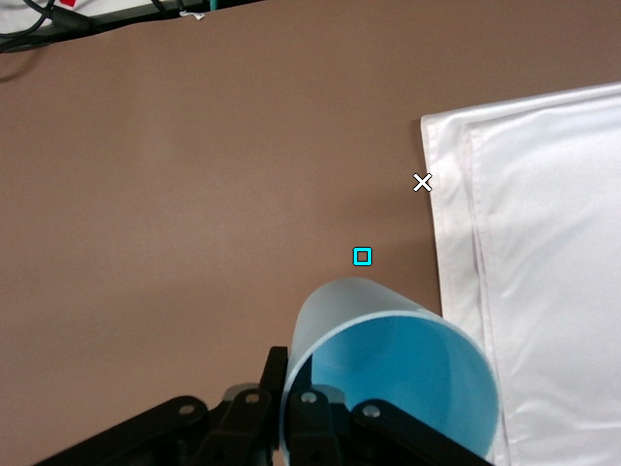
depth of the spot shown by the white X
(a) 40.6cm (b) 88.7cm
a
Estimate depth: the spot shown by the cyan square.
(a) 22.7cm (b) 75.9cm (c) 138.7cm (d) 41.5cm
d
